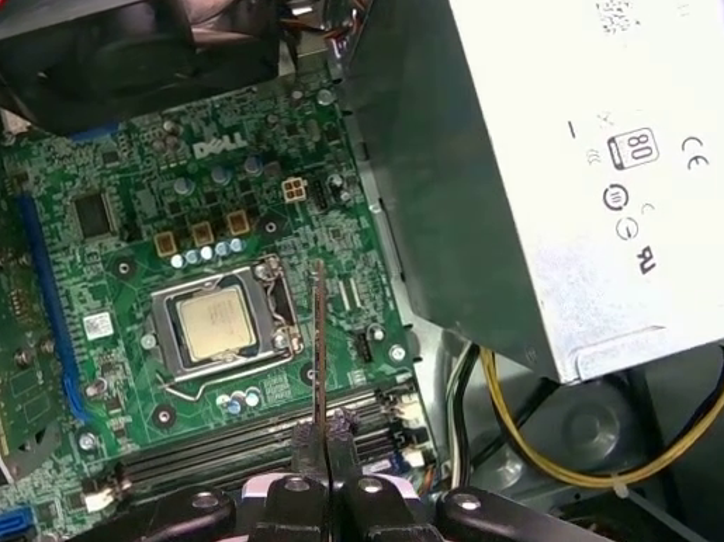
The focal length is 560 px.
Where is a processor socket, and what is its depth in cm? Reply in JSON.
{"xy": [225, 320], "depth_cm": 27.0}
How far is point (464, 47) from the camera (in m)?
0.139
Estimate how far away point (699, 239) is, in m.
0.137
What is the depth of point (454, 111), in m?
0.157
